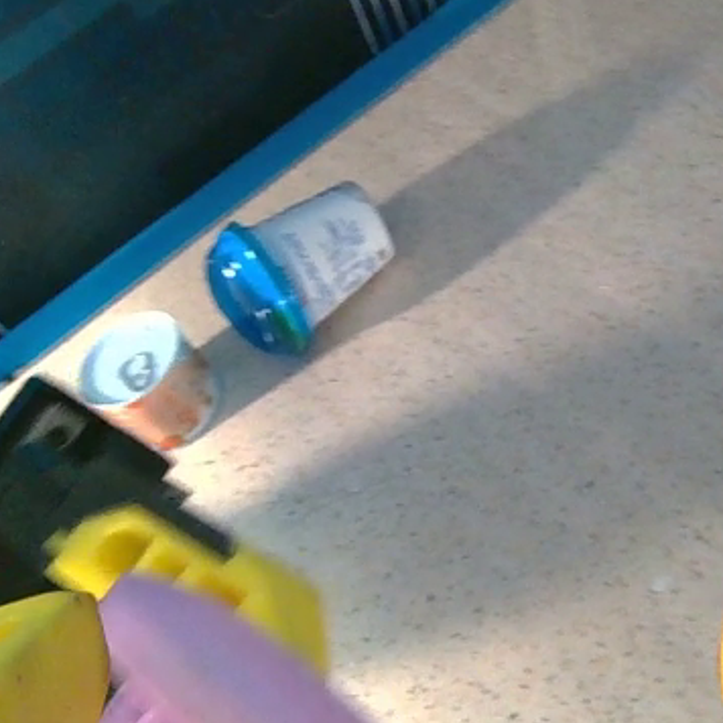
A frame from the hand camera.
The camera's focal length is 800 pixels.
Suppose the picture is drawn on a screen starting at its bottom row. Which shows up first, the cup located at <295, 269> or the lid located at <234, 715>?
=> The lid.
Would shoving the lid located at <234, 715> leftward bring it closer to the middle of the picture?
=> No.
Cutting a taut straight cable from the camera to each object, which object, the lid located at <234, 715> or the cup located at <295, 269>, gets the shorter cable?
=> The lid.
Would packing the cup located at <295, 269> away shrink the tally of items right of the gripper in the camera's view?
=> No.
